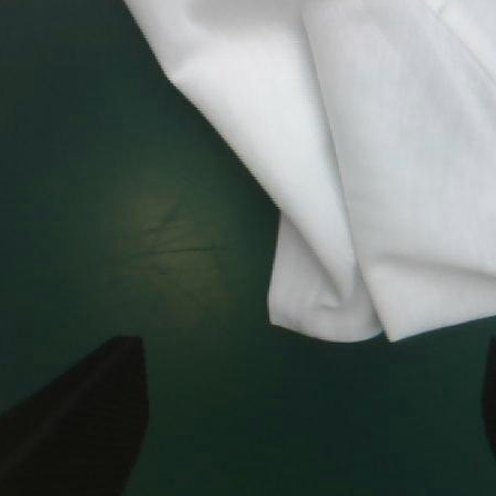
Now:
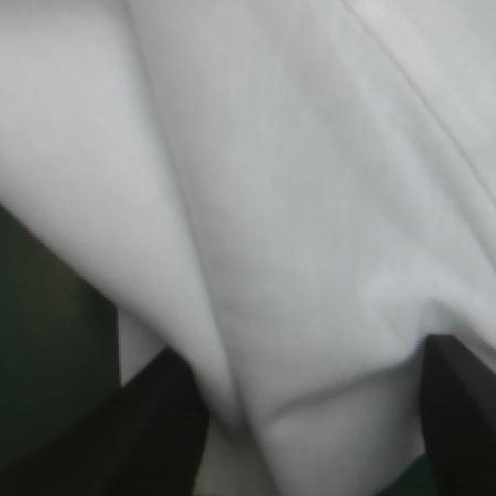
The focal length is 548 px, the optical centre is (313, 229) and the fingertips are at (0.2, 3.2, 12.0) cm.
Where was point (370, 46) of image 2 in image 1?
[452, 38]
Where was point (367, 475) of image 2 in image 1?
[436, 311]
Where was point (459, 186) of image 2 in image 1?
out of view
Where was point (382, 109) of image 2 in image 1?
[459, 79]
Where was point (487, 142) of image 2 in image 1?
out of view
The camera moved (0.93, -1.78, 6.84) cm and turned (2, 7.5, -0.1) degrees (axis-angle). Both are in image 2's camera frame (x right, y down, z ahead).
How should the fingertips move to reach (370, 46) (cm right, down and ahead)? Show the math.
Same point in image 1: (452, 38)
Lens distortion: small, but the point shifts too little to triangulate reliably
Depth by eye: about 10.6 cm
Right of the camera = (x - centre x) * depth / focal length = (370 - 313) * 10.6 / 548 = 1.1 cm
Down from the camera = (y - centre y) * depth / focal length = (46 - 229) * 10.6 / 548 = -3.5 cm
Offset = (right, down, depth) - fingertips = (1.1, -3.5, 10.6) - (0.2, 3.2, 12.0) = (0.9, -6.7, -1.4) cm
Would closing now pinch that exact spot? no
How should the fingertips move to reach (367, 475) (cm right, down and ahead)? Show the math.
Same point in image 1: (436, 311)
Lens distortion: small
Without the rotation = (436, 311) rotated by (-2, -7.5, 0.1) degrees = (363, 329)
Shift in y = 329 - 475 = -146 px
Pixels from centre = 329 - 229 = 100 px
Depth = (focal length * move down - pixels from centre * move ahead) / shift = (548 * (-1.78) - 100 * 6.84) / (-146) = (-975.44 - 684) / (-146) = -1659.44 / (-146) = 11.4 cm
Right of the camera = (x - centre x) * depth / focal length = (367 - 313) * 11.4 / 548 = 1.1 cm
Down from the camera = (y - centre y) * depth / focal length = (475 - 229) * 11.4 / 548 = 5.1 cm
Offset = (right, down, depth) - fingertips = (1.1, 5.1, 11.4) - (0.2, 3.2, 12.0) = (0.9, 1.9, -0.6) cm
Would closing now pinch that exact spot? maybe
